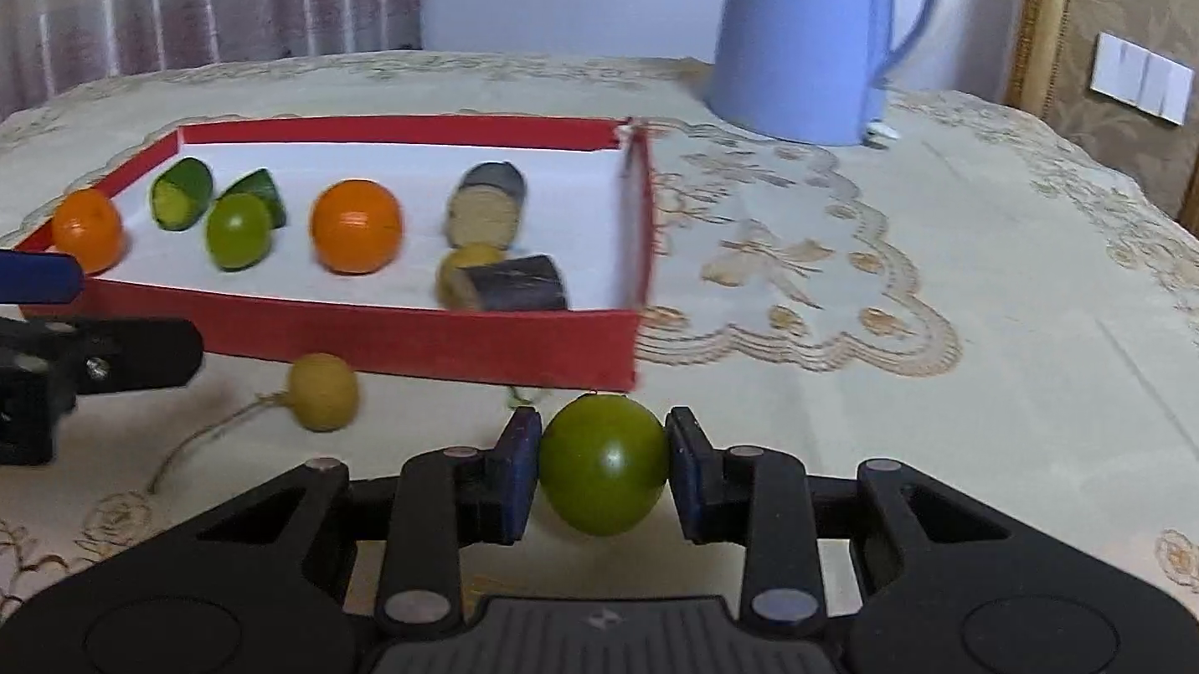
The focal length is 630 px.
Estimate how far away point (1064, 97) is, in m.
0.706
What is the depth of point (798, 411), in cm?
21.2
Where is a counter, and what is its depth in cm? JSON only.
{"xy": [985, 302], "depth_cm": 27.8}
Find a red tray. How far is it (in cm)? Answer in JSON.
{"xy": [408, 331], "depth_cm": 20.0}
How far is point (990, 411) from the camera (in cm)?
21.1
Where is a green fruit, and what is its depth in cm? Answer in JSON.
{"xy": [604, 474], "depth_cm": 12.6}
